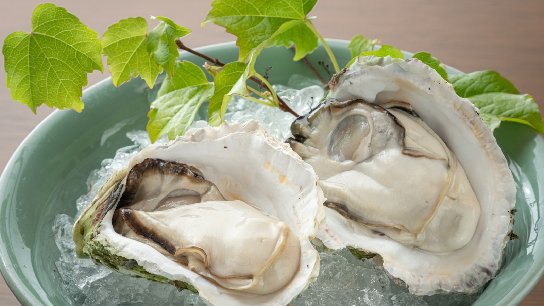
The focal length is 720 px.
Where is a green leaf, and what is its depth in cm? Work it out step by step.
Location: (497, 99)
Edge pixels: (450, 75), (543, 123)
Size in the image = sqrt((543 - 450)^2 + (123 - 75)^2) = 105 px
Actual size ≈ 5.3 cm
Depth = focal length * actual size / size in the image = 720 * 5.3 / 105 = 36.3 cm
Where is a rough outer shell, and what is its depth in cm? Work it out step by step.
Location: (235, 179)
Edge pixels: (74, 231), (318, 185)
Size in the image = sqrt((318 - 74)^2 + (231 - 185)^2) = 248 px
Actual size ≈ 10.2 cm
Depth = focal length * actual size / size in the image = 720 * 10.2 / 248 = 29.6 cm
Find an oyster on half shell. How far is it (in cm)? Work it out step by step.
Location: (210, 216)
Edge pixels: (82, 214), (321, 218)
Size in the image = sqrt((321 - 82)^2 + (218 - 214)^2) = 239 px
Actual size ≈ 9.6 cm
Depth = focal length * actual size / size in the image = 720 * 9.6 / 239 = 28.9 cm
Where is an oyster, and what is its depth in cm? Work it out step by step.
Location: (409, 175)
Edge pixels: (338, 74), (483, 283)
Size in the image = sqrt((483 - 338)^2 + (283 - 74)^2) = 254 px
Actual size ≈ 10.9 cm
Depth = focal length * actual size / size in the image = 720 * 10.9 / 254 = 30.9 cm
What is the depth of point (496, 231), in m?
0.300
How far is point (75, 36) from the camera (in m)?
0.340
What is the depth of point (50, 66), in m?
0.343
